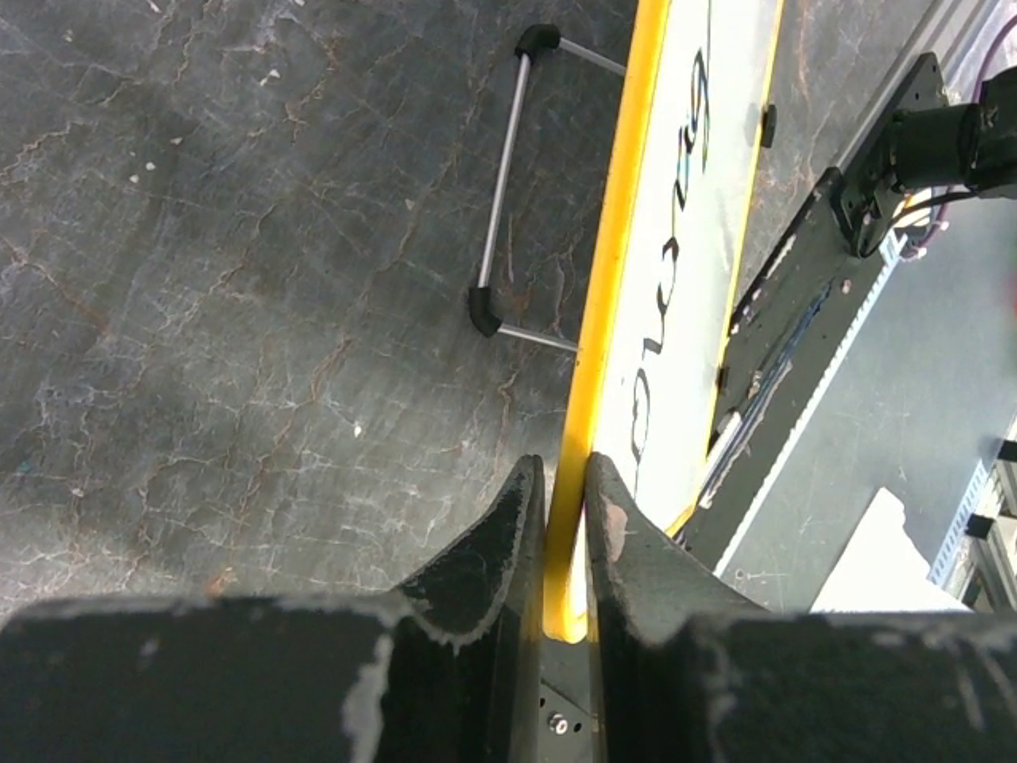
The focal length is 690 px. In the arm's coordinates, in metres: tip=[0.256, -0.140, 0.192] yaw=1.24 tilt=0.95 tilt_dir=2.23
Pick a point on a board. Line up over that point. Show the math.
Board: at (699, 54)
Spot straight below the gripper: (303, 382)
Error right in the image ≈ 0.056 m
Error up in the image ≈ 0.099 m
Image right, in the arm's axes = (cos(yaw), sin(yaw)) = (cos(1.24), sin(1.24)) = (0.325, 0.946)
Image up, in the arm's axes = (-sin(yaw), cos(yaw)) = (-0.946, 0.325)
Move = error right * image right + error up * image up = 0.056 * (0.325, 0.946) + 0.099 * (-0.946, 0.325) = (-0.075, 0.085) m
Target = tip + move = (0.256, -0.140) + (-0.075, 0.085) = (0.181, -0.055) m
Length of the move = sqrt((-0.075)^2 + 0.085^2) = 0.113 m
Lined up before the move (within 0.02 m)? 0.113 >= 0.02, so no
